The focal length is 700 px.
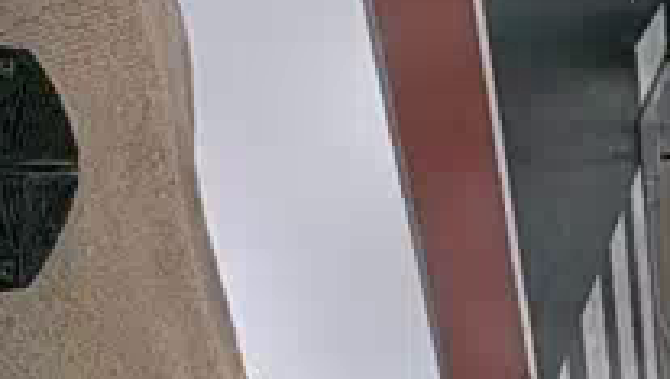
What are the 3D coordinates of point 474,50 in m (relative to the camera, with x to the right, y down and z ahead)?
(0.580, -0.585, 2.942)

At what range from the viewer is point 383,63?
2.260m

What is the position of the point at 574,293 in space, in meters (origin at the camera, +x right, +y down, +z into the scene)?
(1.448, 0.626, 4.315)

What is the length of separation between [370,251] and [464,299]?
8.088ft

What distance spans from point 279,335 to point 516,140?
3.190 m

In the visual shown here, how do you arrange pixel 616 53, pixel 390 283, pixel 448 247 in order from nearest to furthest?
1. pixel 390 283
2. pixel 448 247
3. pixel 616 53

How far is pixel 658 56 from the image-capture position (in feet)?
24.815

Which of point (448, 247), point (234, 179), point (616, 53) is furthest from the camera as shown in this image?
point (616, 53)

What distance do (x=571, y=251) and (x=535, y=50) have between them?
1.297m

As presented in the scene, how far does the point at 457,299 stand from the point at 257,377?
8.153 feet

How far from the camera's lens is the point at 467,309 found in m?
2.850

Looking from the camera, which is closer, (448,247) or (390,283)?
(390,283)

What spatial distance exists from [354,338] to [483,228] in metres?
2.647

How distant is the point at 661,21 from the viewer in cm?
774.6

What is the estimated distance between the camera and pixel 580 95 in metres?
4.556

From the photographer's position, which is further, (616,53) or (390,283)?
(616,53)

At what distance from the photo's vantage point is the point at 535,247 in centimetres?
367.4

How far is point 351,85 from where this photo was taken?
16.59 inches

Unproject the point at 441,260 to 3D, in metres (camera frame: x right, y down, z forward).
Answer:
(0.393, 0.262, 2.627)

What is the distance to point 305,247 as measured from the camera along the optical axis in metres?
0.386

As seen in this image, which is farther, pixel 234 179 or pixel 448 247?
pixel 448 247

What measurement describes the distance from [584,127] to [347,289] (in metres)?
4.505

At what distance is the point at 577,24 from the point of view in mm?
4515
